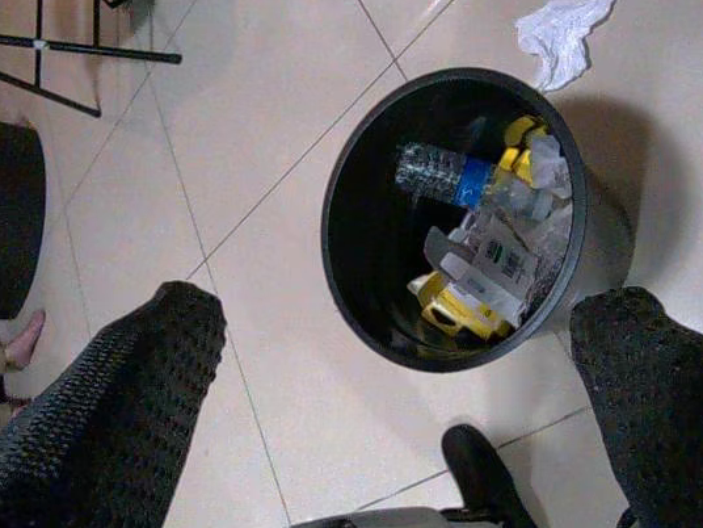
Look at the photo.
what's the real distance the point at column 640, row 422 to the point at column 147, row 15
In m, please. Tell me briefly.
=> ~1.501 meters
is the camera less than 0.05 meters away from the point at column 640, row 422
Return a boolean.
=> false
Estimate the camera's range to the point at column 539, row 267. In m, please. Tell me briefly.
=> It's roughly 0.472 meters from the lens.
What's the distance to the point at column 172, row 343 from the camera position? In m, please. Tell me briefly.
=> That's 0.080 meters.
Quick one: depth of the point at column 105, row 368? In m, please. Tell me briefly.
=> It's roughly 0.070 meters from the lens.
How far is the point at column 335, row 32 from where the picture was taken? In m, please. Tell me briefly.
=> Estimated at 0.888 meters.
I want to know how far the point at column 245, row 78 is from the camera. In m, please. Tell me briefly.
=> About 1.038 meters from the camera.
